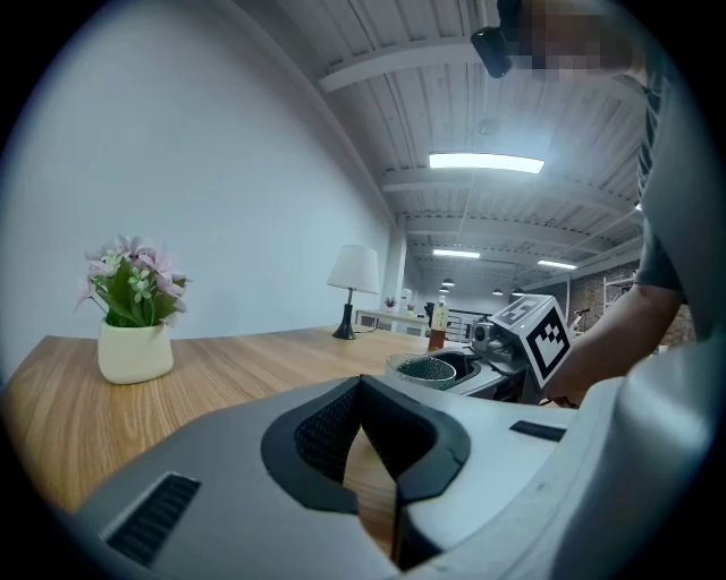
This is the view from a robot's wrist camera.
Q: what's the real distance the point at (450, 146) to the point at (518, 261)
Tell me briefly.
A: Close to 4.25 m.
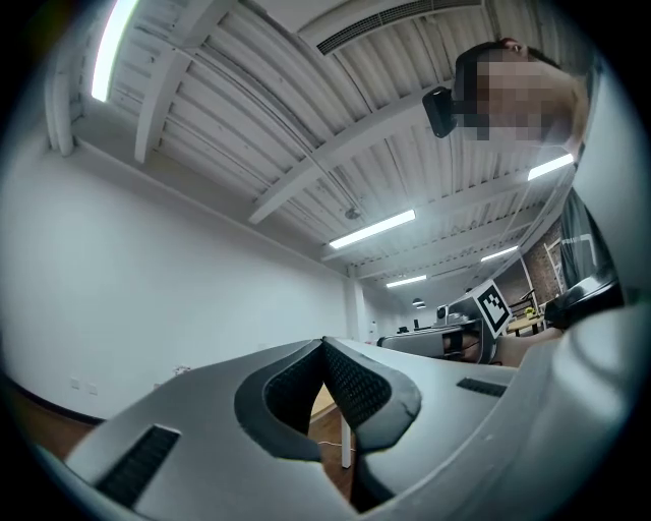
Q: what's the real distance the point at (285, 371) to the point at (344, 122)
Tell me briefly.
A: Close to 1.76 m.
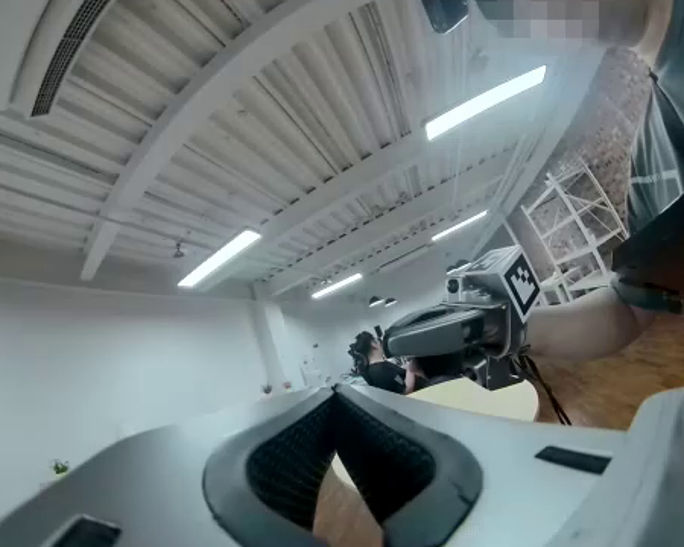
Q: what's the real distance the point at (187, 208) to the point at (298, 309)
Tell me briefly.
A: Close to 3.31 m.
